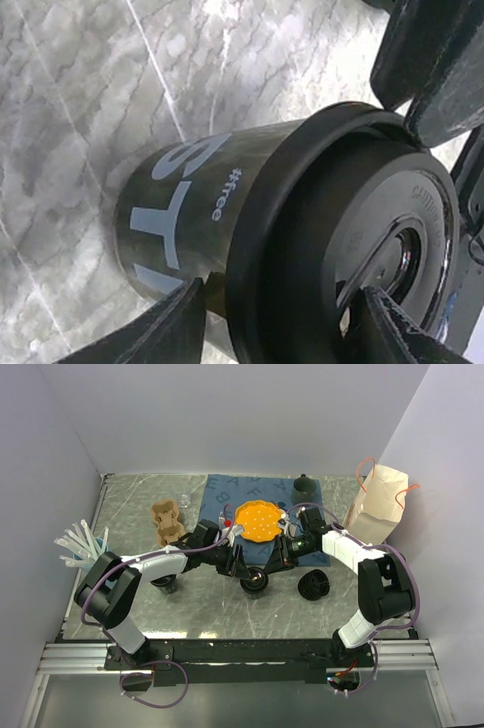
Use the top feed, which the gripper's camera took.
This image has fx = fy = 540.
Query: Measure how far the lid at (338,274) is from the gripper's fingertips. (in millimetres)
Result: 26 millimetres
